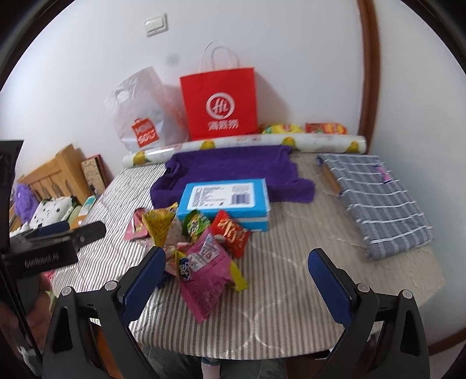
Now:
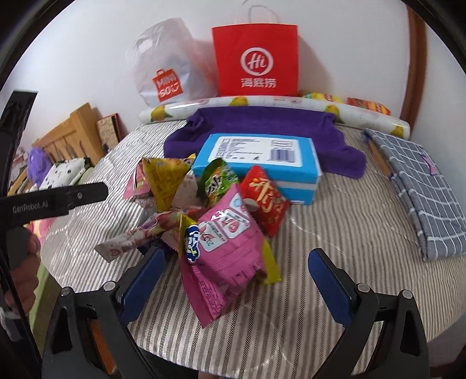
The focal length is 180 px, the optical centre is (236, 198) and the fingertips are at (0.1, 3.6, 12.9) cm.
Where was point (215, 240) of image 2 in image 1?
[198, 264]
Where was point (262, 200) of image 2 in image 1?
[227, 234]
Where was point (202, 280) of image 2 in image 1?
[194, 291]
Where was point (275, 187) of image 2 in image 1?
[236, 223]
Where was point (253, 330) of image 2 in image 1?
[233, 322]
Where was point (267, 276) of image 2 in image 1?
[235, 285]
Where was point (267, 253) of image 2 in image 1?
[234, 269]
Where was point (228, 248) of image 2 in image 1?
[207, 269]
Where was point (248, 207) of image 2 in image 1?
[218, 240]
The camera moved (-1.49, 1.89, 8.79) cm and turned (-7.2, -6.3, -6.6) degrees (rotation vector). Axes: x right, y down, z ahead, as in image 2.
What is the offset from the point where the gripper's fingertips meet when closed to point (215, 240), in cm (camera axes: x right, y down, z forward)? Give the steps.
Match in image 1: (198, 264)
Lens distortion: small
Corrected for the turn = (198, 264) rotated by (7.2, 6.3, 6.6) degrees = (214, 235)
Parallax in y = 235 - 240 = -5 px, too small to triangulate
Depth: about 12.8 cm
Right of the camera = (x - centre x) * depth / focal length = (215 - 236) * 12.8 / 180 = -1.5 cm
Down from the camera = (y - centre y) * depth / focal length = (240 - 198) * 12.8 / 180 = 3.0 cm
Offset = (right, down, depth) - fingertips = (-1.5, 3.0, 12.8) - (0.1, 3.6, 12.9) = (-1.6, -0.6, -0.1) cm
Between the fingers? yes
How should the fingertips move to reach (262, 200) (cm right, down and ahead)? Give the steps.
Match in image 1: (227, 234)
Lens distortion: small
Corrected for the turn = (227, 234) rotated by (7.2, 6.3, 6.6) degrees = (244, 211)
Parallax in x = 244 - 262 = -18 px
Pixels from centre = 244 - 236 = 8 px
Depth = (focal length * move right - pixels from centre * move ahead) / parallax = (180 * (-1.49) - 8 * 8.79) / (-18) = (-268.2 - 70.32) / (-18) = -338.52 / (-18) = 18.8 cm
Right of the camera = (x - centre x) * depth / focal length = (262 - 236) * 18.8 / 180 = 2.7 cm
Down from the camera = (y - centre y) * depth / focal length = (200 - 198) * 18.8 / 180 = 0.2 cm
Offset = (right, down, depth) - fingertips = (2.7, 0.2, 18.8) - (0.1, 3.6, 12.9) = (2.6, -3.4, 5.9) cm
Between the fingers? no
